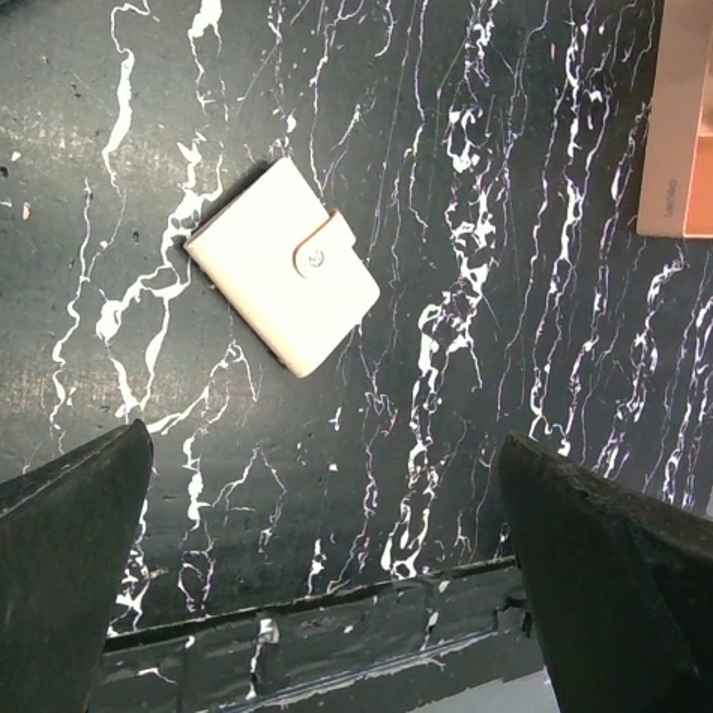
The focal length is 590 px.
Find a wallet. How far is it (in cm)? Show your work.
Pixel: (276, 254)
Edge pixels: (240, 313), (345, 222)
Span in pixels = sqrt((345 - 240)^2 + (313 - 222)^2) = 139 px
Physical span ≈ 7.9 cm
Depth = focal length * physical span / span in pixels = 590 * 7.9 / 139 = 33.5 cm
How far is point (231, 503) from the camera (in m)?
0.362
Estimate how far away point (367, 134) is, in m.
0.357
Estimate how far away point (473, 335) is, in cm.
44.4
